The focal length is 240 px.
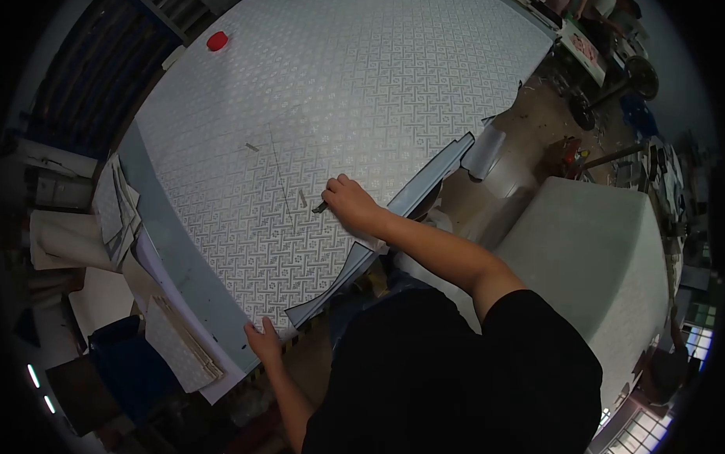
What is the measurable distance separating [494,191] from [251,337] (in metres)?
1.537

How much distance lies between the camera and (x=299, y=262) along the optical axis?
22.32 inches

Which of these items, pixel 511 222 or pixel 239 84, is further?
pixel 511 222

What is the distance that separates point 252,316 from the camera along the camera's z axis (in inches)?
22.13

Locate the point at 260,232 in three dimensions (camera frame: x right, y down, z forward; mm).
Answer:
(-259, 15, 577)

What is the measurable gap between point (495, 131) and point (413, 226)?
1.434 meters

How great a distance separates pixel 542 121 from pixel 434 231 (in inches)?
70.52

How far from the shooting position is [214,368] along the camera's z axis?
0.554 m

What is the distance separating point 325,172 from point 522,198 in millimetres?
1389

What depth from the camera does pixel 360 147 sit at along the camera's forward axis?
1.862 ft

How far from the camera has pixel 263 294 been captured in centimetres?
57.3

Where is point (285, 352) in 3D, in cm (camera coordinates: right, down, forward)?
(-55.0, 91.2, 150.5)

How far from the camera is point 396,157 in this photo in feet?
1.833

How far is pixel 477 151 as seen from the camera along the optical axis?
1423mm

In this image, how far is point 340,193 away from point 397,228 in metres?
0.138

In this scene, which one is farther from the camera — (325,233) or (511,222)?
(511,222)

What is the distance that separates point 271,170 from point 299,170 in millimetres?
79

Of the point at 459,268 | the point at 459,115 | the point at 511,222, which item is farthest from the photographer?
the point at 511,222

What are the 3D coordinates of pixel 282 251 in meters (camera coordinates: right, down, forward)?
(-0.198, 0.062, 0.570)

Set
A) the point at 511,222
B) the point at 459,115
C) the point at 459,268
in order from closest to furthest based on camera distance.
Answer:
1. the point at 459,268
2. the point at 459,115
3. the point at 511,222

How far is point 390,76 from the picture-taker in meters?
0.564

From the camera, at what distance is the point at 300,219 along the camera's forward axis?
569mm
